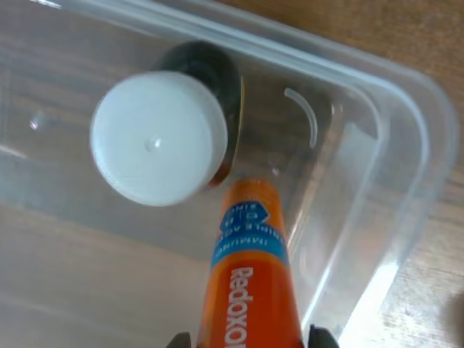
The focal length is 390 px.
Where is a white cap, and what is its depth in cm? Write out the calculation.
Position in the image: (158, 125)
Edge pixels: (94, 160), (223, 116)
Size in pixels = sqrt((223 - 94)^2 + (160 - 116)^2) = 136 px
Actual size: about 3.1 cm
Depth = focal length * actual size / size in pixels = 390 * 3.1 / 136 = 8.9 cm
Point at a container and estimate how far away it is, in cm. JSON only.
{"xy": [33, 277], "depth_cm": 24.1}
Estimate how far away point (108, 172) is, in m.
0.09
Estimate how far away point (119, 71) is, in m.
0.19
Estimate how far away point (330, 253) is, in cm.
21.9
